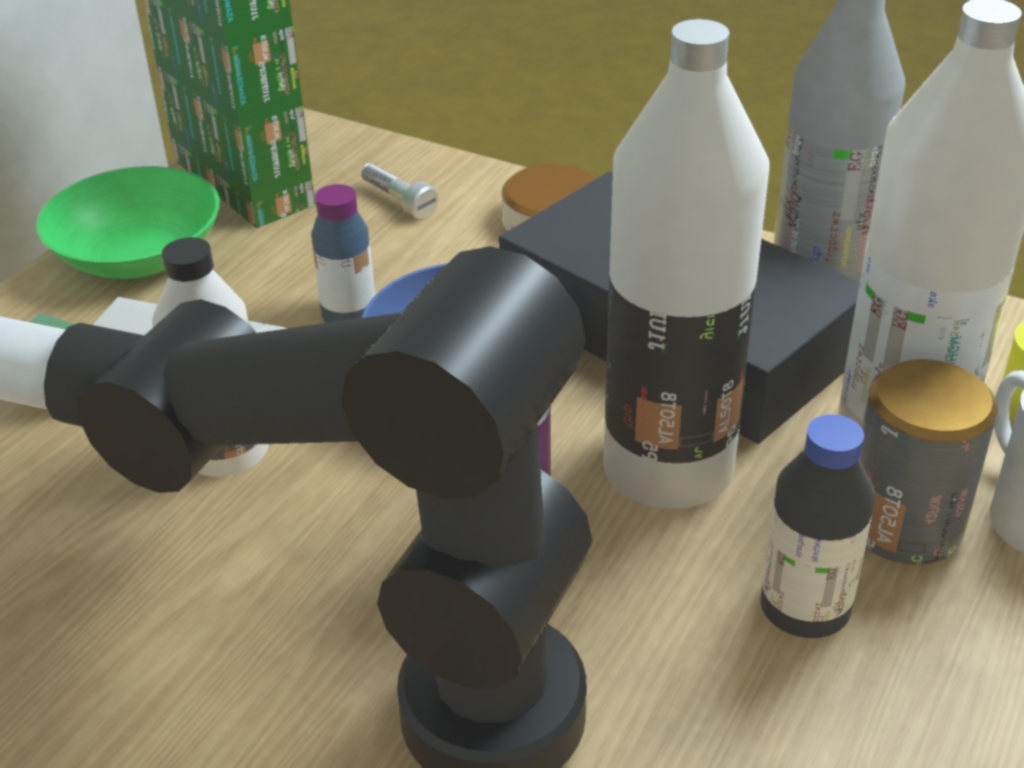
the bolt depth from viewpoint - 115.2 cm
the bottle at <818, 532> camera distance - 75.5 cm
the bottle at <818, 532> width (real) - 5.3 cm
